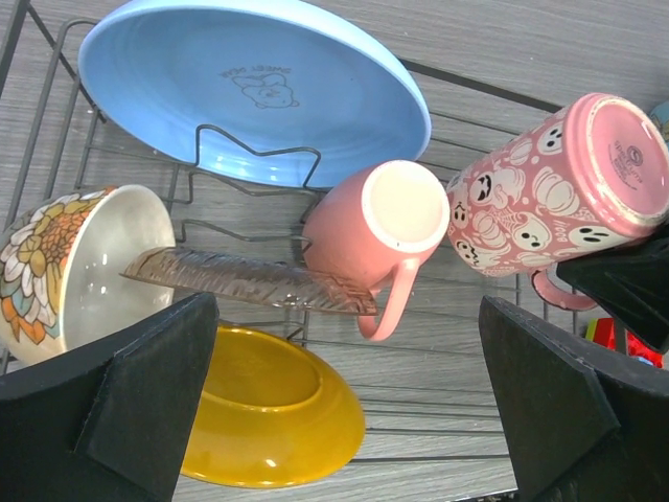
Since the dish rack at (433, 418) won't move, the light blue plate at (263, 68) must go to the right in the image to meet it.
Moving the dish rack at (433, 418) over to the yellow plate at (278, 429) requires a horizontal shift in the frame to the left.
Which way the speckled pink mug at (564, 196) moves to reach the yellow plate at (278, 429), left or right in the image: left.
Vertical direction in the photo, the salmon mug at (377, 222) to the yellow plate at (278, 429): down.
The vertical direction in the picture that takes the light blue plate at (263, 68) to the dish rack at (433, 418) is down.
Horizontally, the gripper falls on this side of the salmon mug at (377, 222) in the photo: left
